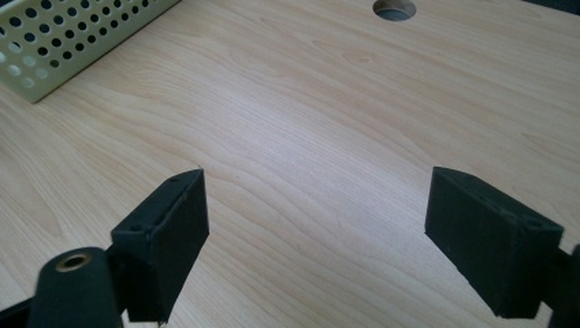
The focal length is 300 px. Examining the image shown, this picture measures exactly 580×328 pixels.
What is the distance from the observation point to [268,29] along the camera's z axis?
343 millimetres

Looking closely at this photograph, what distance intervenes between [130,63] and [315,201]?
0.259 m

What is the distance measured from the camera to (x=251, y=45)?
330 millimetres

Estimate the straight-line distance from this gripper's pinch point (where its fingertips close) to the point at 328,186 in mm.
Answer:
129

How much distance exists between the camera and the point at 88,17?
11.83 inches

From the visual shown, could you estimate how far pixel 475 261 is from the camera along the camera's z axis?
0.249 ft

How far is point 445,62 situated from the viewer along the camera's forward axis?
30.1cm

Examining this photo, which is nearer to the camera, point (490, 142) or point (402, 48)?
point (490, 142)

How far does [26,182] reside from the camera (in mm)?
257

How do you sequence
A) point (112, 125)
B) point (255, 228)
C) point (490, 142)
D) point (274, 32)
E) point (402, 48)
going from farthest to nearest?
point (274, 32), point (402, 48), point (112, 125), point (490, 142), point (255, 228)

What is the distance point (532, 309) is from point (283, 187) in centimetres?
18.4

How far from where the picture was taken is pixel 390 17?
360mm

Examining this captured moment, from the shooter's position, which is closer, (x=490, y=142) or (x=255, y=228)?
(x=255, y=228)

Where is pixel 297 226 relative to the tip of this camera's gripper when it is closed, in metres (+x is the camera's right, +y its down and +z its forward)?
(-0.003, 0.040, 0.112)

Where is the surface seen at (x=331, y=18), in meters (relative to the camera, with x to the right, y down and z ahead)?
(0.049, -0.171, 0.347)

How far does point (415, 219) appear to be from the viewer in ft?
0.725

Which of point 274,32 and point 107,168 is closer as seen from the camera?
point 107,168

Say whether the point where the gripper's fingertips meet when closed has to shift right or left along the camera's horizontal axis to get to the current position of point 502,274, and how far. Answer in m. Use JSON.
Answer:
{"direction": "right", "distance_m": 0.040}

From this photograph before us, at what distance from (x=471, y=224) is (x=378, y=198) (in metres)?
0.156

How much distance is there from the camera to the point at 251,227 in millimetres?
225

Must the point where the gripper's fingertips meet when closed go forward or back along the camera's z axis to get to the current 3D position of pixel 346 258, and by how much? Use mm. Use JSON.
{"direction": "forward", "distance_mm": 98}

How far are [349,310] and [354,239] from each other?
0.156 ft

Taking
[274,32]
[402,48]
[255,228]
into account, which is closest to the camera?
[255,228]

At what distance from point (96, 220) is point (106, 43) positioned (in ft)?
0.686

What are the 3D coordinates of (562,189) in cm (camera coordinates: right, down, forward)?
(21.0, 2.0, 22.7)

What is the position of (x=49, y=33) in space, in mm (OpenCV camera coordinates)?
(-228, -124, 281)

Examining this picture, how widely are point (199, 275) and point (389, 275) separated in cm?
13.3
